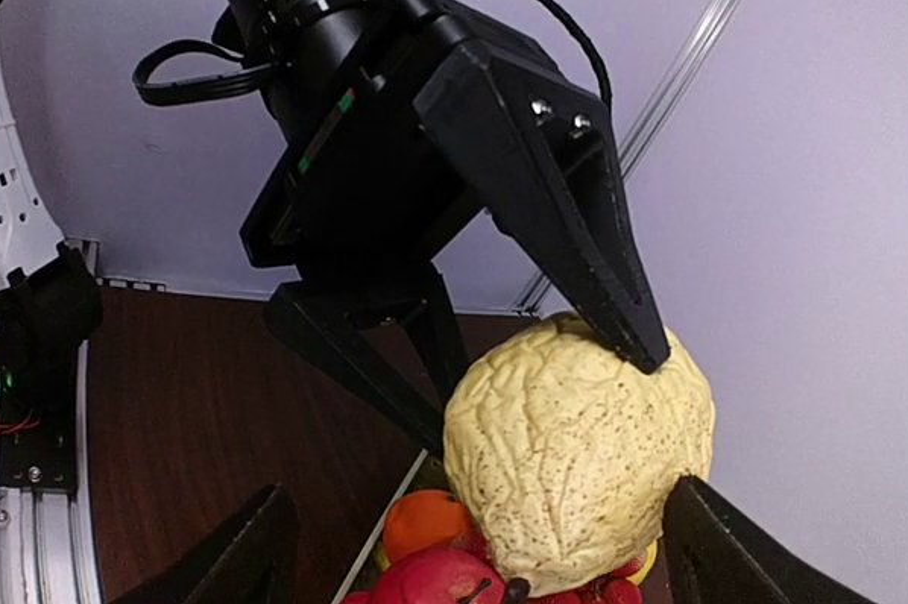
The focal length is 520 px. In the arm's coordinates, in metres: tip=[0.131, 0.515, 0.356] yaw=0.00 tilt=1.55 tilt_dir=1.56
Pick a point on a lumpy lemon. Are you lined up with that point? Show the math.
Lumpy lemon: pixel (582, 477)
Going straight down, the gripper lands at: (483, 514)
Error right in the picture ≈ 0.011 m
Error up in the picture ≈ 0.000 m
Picture right, in the arm's axes = (cos(yaw), sin(yaw)) = (cos(0.00), sin(0.00)) = (1.000, 0.000)
Picture up, in the arm's axes = (-sin(yaw), cos(yaw)) = (0.000, 1.000)
Move = error right · picture right + error up · picture up = 0.011 · (1.000, 0.000) + 0.000 · (0.000, 1.000) = (0.011, 0.000) m
Goal = tip + move = (0.131, 0.515) + (0.011, 0.000) = (0.142, 0.515) m
Length of the move = √(0.011² + 0.000²) = 0.011 m
Lined up (within 0.02 m)? 0.011 < 0.02, so yes
